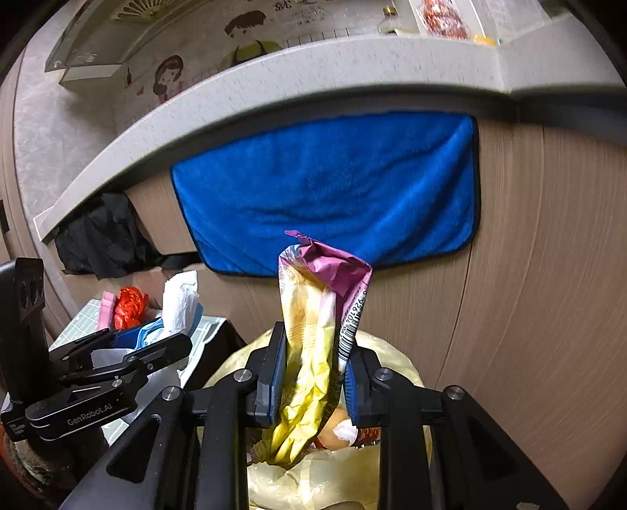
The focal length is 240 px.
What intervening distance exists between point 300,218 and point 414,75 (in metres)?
0.190

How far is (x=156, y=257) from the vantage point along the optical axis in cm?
34.9

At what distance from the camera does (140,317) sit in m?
0.365

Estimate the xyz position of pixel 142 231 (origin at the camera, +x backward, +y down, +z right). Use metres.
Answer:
(-0.336, -0.059, -0.290)

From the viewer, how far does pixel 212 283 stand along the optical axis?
0.352 meters

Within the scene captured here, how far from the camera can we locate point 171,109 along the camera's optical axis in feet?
0.661

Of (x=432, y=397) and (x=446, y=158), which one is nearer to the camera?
(x=432, y=397)

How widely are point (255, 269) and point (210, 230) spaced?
76 mm

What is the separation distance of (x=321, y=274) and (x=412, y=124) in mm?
187

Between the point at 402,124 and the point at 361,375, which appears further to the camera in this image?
the point at 402,124

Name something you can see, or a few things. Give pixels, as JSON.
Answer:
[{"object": "wood-grain cabinet", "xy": [529, 275]}, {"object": "yellow bag", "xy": [396, 365]}, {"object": "eggshell", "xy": [339, 430]}]

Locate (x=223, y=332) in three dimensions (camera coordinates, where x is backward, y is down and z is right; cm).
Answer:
(-36.5, 10.9, -14.5)

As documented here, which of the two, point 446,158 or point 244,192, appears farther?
point 244,192

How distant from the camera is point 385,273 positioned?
0.279 meters

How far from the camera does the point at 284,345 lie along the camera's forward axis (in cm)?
9.4

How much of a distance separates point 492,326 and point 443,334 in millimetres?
77

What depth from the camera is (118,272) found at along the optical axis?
396mm

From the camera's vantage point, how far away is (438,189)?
0.675ft
